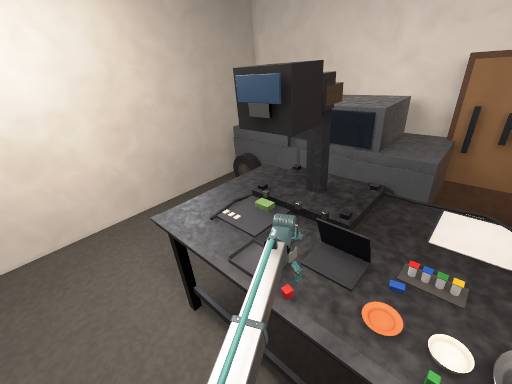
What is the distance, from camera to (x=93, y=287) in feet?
7.368

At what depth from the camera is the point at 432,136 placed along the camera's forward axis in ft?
8.988

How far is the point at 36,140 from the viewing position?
7.914 feet

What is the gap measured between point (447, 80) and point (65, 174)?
4.127m

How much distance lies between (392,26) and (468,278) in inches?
110.54

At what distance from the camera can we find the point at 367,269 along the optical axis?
107.3cm

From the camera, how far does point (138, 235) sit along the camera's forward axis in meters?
2.907

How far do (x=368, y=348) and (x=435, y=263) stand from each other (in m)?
0.542

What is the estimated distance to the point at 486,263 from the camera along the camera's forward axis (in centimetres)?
105.2

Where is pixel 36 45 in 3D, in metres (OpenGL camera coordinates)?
(-1.984, 1.324, -2.240)

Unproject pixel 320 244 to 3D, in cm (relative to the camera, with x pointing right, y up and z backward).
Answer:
(31.8, -25.9, -122.1)

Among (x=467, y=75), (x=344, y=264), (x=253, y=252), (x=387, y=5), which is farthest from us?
(x=387, y=5)

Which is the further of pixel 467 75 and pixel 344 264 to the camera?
pixel 467 75

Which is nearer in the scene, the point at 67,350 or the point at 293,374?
the point at 293,374

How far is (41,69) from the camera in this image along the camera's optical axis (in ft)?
7.561

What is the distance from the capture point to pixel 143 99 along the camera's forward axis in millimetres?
3018

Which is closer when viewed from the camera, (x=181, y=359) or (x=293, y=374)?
(x=293, y=374)

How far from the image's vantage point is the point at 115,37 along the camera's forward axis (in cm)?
264.8

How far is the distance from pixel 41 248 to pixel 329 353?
3173mm

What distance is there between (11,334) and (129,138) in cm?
210.0

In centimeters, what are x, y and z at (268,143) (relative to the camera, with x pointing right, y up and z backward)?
(16.9, 65.5, -334.7)

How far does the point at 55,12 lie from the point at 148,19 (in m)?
0.887

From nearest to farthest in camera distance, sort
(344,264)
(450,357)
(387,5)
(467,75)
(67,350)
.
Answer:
(450,357) → (344,264) → (67,350) → (467,75) → (387,5)
